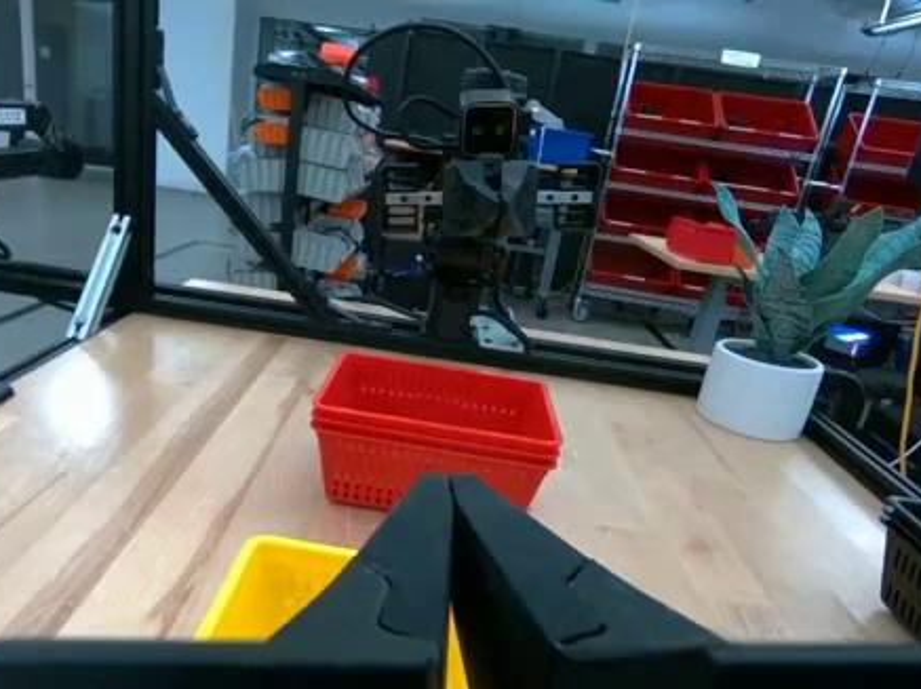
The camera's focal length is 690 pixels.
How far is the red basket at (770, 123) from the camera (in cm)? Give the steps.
Actual size ≈ 50.3 cm
Opposite edges: (721, 117), (817, 128)
Size in the image = √((817 − 721)² + (128 − 117)²) = 97 px
Distance = focal length × actual size ÷ size in the image = 690 × 50.3 ÷ 97 = 357.8 cm
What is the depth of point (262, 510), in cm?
42.2
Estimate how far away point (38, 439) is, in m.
0.469
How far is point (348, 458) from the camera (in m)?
0.427
